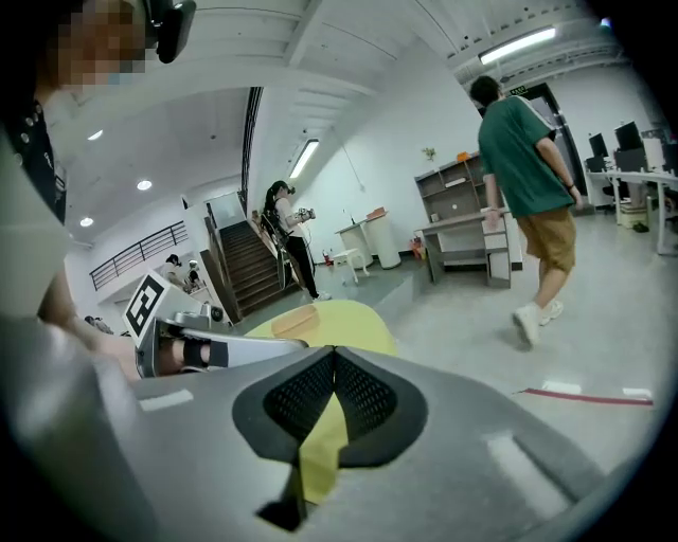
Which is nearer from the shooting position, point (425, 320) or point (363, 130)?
point (425, 320)

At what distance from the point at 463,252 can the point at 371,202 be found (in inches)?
60.08

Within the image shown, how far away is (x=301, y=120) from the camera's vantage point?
185.6cm

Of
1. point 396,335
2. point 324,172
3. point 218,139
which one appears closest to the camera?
point 396,335

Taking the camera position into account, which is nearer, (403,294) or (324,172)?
(403,294)

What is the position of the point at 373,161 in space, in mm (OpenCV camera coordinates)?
(543, -1531, 2043)

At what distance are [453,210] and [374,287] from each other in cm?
127.3

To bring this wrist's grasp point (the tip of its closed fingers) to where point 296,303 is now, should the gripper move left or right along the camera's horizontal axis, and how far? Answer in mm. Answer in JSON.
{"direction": "left", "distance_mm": 562}

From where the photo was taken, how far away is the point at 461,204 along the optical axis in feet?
4.646

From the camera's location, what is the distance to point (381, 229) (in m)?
1.993

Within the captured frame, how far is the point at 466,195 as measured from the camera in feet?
4.335

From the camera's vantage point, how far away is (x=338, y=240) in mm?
3553

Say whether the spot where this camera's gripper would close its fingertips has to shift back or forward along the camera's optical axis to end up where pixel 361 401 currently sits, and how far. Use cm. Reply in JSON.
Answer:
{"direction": "back", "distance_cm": 3.0}

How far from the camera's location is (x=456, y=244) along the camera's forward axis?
160.3 cm

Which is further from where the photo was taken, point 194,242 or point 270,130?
point 194,242

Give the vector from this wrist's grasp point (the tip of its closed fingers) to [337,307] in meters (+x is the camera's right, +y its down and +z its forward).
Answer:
(0.012, 0.096, 0.466)

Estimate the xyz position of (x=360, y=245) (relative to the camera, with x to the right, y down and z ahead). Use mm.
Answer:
(406, -357, 2588)

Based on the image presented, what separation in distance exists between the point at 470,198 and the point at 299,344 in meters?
2.010

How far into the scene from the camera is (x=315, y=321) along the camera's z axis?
0.489m

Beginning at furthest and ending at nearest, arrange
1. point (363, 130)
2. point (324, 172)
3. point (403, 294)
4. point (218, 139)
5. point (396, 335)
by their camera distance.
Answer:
point (218, 139)
point (324, 172)
point (363, 130)
point (403, 294)
point (396, 335)

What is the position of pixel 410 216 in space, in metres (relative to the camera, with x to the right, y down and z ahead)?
(1.004, -0.679, 1.988)

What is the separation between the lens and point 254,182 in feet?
9.460

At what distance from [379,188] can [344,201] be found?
2.775 feet

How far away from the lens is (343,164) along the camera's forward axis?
249.7 centimetres

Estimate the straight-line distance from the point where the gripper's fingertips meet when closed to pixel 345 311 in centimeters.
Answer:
42.6

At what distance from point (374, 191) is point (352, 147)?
81.8 centimetres

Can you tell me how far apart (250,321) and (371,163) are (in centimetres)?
292.8
